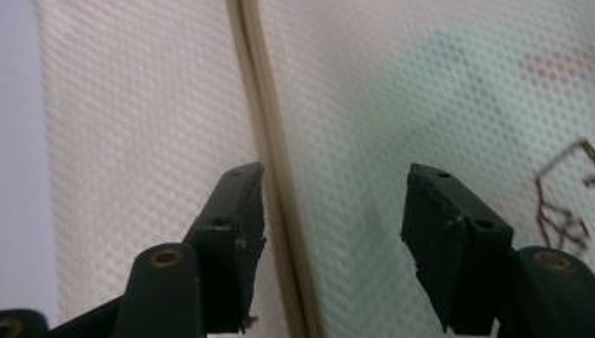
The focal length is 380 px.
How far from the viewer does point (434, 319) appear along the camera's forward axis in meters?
0.13

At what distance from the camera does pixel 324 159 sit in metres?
0.15

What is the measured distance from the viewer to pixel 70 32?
15.3 cm

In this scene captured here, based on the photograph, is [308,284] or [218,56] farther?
[218,56]

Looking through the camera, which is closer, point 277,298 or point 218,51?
point 277,298

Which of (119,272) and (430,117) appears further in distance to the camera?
(430,117)

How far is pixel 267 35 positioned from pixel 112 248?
0.10 meters

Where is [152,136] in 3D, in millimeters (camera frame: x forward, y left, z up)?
(146, 56, 12)

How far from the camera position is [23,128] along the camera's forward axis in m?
0.15

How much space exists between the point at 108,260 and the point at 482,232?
0.12 meters

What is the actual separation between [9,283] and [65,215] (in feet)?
0.10

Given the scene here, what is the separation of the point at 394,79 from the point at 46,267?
5.99 inches

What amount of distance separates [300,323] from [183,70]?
107 mm

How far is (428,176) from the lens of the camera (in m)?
0.09

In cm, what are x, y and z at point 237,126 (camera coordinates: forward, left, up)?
(15.0, 2.4, 1.7)

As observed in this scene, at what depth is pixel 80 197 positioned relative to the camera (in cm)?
14.0

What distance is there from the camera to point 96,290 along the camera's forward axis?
133mm

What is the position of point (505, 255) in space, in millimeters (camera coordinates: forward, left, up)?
(69, -38, -16)

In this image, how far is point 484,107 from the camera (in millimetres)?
152

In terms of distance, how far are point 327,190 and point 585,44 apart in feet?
0.40

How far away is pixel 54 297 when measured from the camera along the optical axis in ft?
0.44
